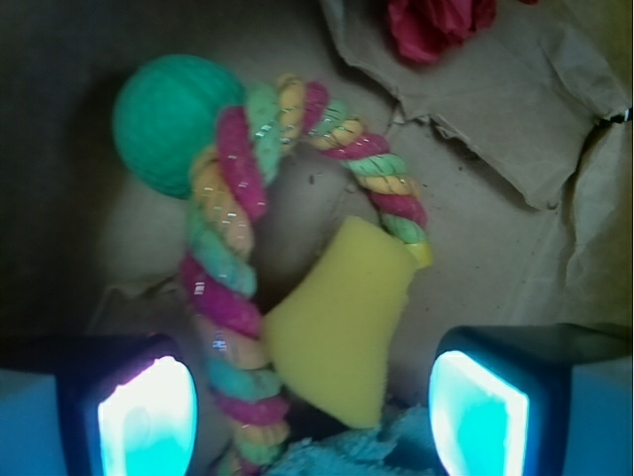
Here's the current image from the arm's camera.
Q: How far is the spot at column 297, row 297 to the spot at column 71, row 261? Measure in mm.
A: 76 millimeters
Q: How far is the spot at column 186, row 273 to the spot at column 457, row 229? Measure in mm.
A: 108 millimeters
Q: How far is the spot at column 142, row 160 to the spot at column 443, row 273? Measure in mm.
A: 116 millimeters
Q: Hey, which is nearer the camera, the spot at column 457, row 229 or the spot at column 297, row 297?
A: the spot at column 297, row 297
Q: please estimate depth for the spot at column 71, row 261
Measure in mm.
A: 103 millimeters
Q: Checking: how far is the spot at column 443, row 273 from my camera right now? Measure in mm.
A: 133 millimeters
